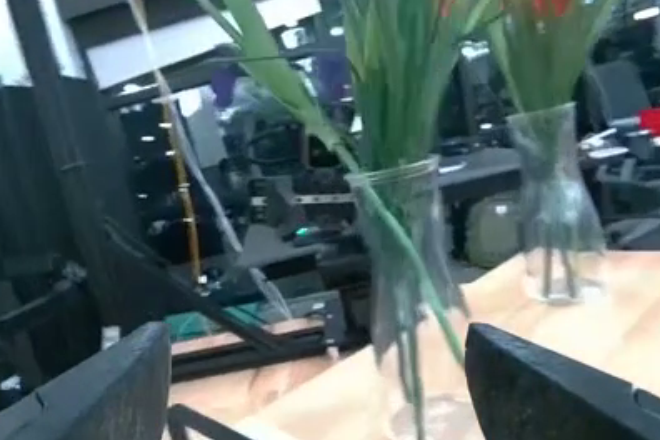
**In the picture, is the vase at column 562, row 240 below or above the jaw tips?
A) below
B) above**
B)

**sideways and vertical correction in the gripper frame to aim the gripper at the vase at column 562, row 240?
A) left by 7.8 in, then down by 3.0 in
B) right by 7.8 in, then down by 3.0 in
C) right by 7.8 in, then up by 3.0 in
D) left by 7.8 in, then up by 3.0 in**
B)

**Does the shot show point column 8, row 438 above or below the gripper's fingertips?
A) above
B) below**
B)

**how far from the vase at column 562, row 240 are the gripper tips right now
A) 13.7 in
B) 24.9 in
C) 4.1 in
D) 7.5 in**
A)

